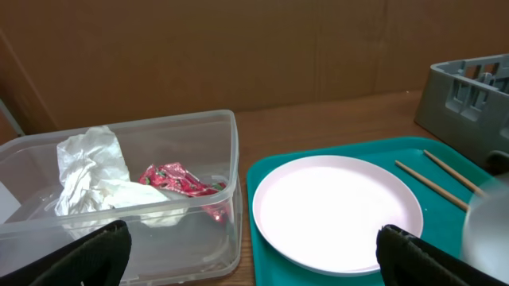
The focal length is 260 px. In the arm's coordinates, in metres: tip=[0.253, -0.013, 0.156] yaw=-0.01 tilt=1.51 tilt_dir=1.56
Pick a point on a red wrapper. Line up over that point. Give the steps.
Red wrapper: pixel (169, 177)
Where the gripper would land: below the image
Gap right in the image ≈ -0.127 m
Gap up in the image ≈ 0.212 m
Image right, in the arm's axes = (cos(yaw), sin(yaw)) = (cos(-0.01), sin(-0.01)) = (1.000, -0.010)
Image up, in the arm's axes = (-sin(yaw), cos(yaw)) = (0.010, 1.000)
Move = gap right * image right + gap up * image up = -0.127 * (1.000, -0.010) + 0.212 * (0.010, 1.000) = (-0.125, 0.213) m
New position = tip + move = (0.253, -0.013) + (-0.125, 0.213) = (0.128, 0.200) m
Distance to move = sqrt((-0.125)^2 + 0.213^2) = 0.247 m
Lined up before moving (within 0.02 m)? 0.247 >= 0.02, so no
